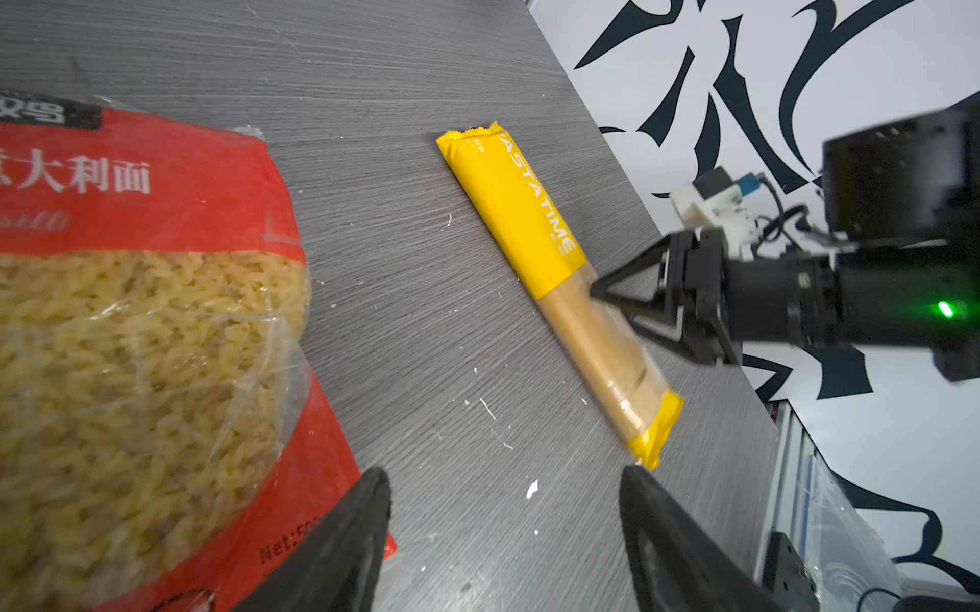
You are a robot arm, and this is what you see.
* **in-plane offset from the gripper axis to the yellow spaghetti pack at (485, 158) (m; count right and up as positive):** -0.01, 0.06
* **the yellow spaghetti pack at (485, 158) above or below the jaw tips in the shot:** above
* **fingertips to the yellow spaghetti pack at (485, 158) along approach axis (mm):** 232
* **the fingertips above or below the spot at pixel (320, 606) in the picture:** above
